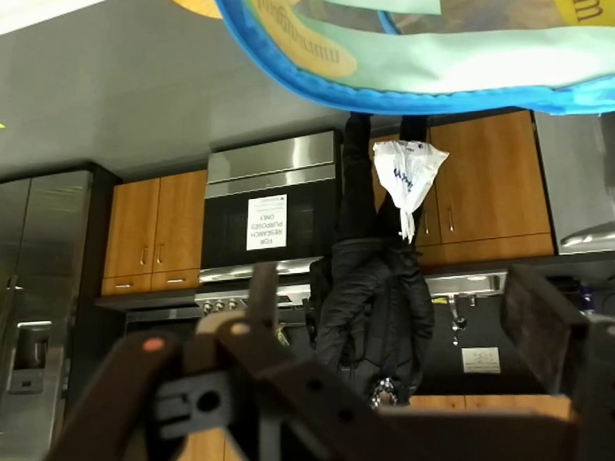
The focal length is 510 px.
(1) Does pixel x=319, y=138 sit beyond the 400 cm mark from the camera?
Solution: Nope.
